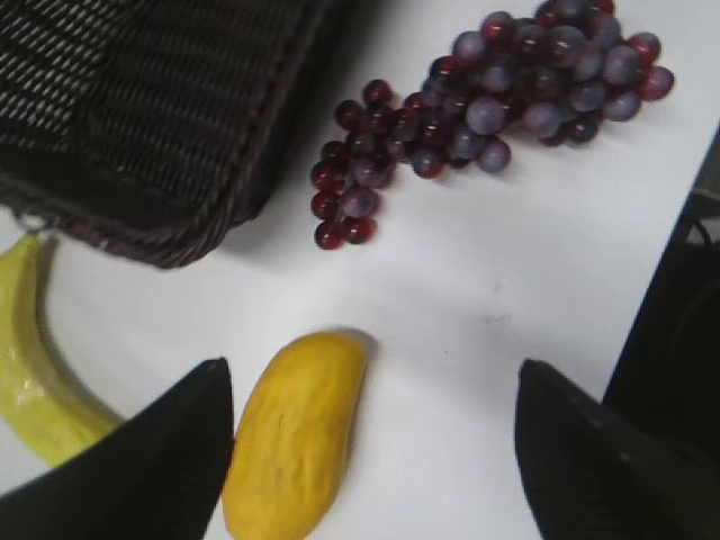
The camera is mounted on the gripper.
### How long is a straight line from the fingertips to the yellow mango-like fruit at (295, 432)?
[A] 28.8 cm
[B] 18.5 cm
B

